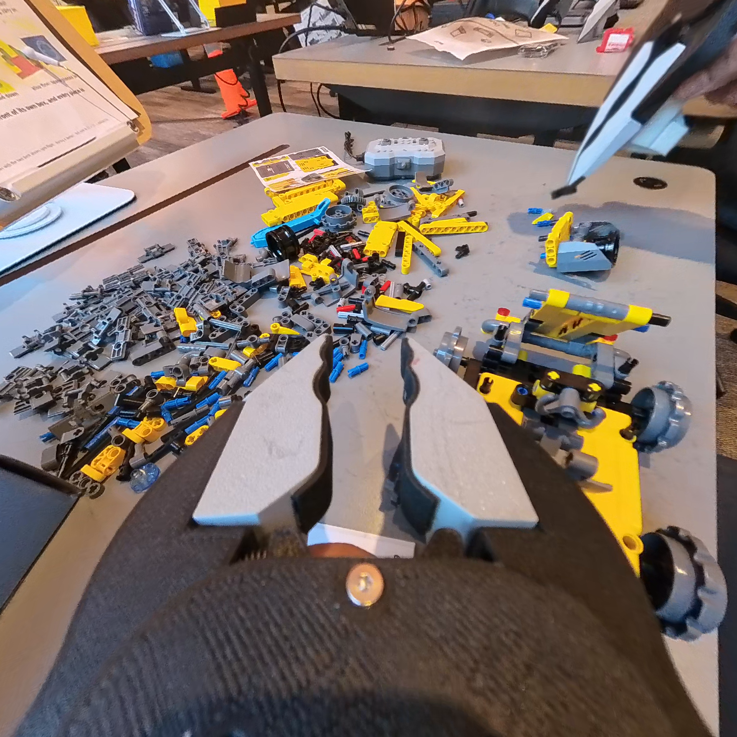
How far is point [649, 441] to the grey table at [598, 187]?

About 36.2 cm.

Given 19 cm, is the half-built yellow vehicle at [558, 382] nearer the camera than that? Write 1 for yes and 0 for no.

1

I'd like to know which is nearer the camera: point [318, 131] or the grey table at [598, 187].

It's the grey table at [598, 187].

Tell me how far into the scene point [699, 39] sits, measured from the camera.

That's 20.5 cm.

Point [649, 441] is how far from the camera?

Approximately 16.3 cm.

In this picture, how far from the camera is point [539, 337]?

I'd say 19.7 cm.

